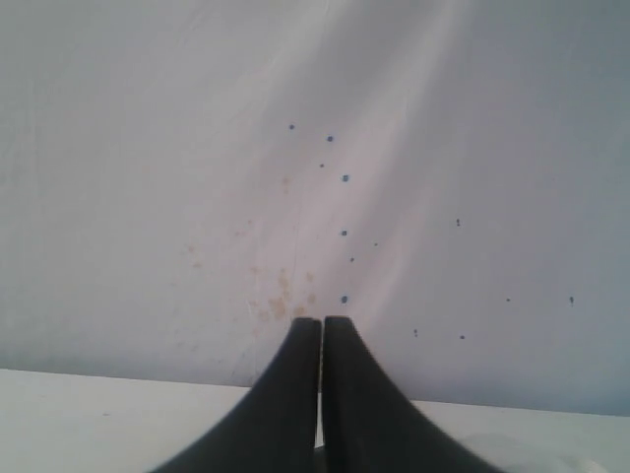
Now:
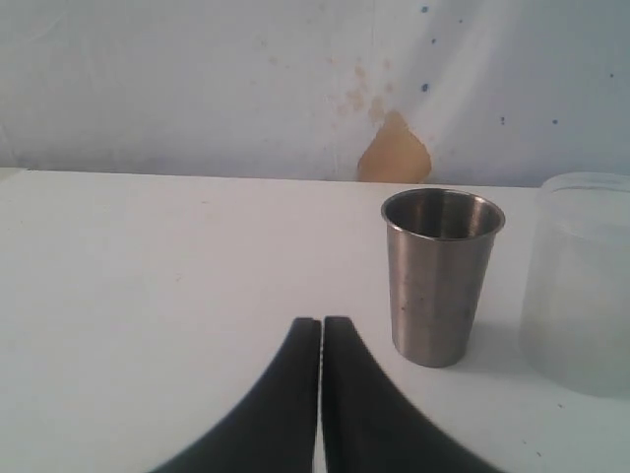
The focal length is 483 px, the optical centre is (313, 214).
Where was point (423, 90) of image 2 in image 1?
[343, 301]
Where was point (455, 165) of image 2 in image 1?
hidden
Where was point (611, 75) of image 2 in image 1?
[507, 300]
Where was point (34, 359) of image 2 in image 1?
out of view
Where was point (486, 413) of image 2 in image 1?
out of view
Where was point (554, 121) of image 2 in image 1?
[461, 336]
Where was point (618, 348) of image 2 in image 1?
out of view
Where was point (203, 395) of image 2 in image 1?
out of view
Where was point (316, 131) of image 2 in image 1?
[237, 335]
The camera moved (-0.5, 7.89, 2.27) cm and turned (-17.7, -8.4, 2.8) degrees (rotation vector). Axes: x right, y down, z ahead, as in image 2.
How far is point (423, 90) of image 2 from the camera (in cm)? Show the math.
Match in image 1: (343, 301)
Lens distortion: small
With the camera's turn undone = (343, 301) rotated by (17.7, 8.4, -2.8) degrees = (416, 147)
Shift in y = 147 − 90 = 57 px
Pixels from centre = 147 − 214 = -67 px
Depth = (focal length × move down − pixels from centre × move ahead) ÷ shift = (483 × 7.89 − (-67) × 2.27) ÷ 57 = (3810.87 − (-152.09)) ÷ 57 = 3962.96 ÷ 57 = 69.5 cm
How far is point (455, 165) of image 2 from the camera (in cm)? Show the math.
Match in image 1: hidden, so can't triangulate
Depth ≈ 74.4 cm
